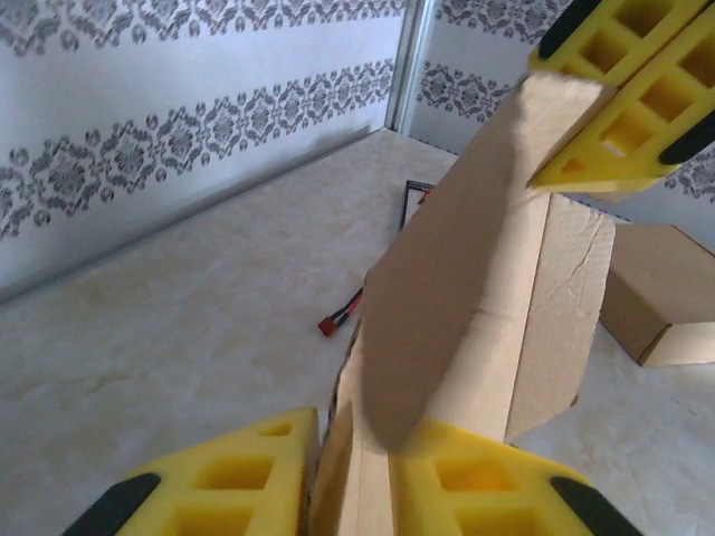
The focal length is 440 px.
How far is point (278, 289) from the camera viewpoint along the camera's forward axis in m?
0.406

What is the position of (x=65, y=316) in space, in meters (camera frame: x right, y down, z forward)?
(-0.227, 0.036, 0.347)

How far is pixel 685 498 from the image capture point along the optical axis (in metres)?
0.299

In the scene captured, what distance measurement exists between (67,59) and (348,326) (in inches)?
12.06

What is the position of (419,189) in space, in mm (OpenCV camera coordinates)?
(88, -105, 560)

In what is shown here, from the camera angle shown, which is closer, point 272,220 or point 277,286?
point 277,286

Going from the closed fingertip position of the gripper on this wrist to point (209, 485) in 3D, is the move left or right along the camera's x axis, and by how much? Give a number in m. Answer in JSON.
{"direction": "left", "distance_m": 0.024}

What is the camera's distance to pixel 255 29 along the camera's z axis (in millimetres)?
473

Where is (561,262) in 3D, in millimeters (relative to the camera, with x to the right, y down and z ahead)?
(64, -3, 133)

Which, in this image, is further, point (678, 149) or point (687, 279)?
point (687, 279)

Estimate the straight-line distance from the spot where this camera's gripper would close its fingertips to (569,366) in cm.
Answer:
8.8

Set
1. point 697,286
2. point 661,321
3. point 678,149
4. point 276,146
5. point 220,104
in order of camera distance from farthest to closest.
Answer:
point 276,146 > point 220,104 > point 697,286 > point 661,321 > point 678,149

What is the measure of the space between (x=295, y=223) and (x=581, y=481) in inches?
17.69

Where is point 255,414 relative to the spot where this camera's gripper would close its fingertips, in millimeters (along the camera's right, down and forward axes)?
(-67, 65, 211)

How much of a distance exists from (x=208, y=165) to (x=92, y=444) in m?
0.327

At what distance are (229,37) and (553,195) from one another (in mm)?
433

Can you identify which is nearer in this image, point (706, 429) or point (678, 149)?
point (678, 149)

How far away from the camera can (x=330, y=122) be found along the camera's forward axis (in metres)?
0.667

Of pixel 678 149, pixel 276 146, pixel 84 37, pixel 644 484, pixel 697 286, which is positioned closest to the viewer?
pixel 678 149

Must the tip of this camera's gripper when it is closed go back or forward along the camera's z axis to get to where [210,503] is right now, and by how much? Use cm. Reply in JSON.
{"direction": "back", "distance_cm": 3.5}

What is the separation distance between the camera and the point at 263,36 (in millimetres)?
486

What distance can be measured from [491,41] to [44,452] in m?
0.746

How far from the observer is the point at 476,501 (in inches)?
2.33

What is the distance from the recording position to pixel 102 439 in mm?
276

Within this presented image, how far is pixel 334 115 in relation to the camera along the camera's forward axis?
67.1cm

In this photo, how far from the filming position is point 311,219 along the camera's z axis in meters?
0.505

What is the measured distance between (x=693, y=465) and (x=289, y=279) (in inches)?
13.86
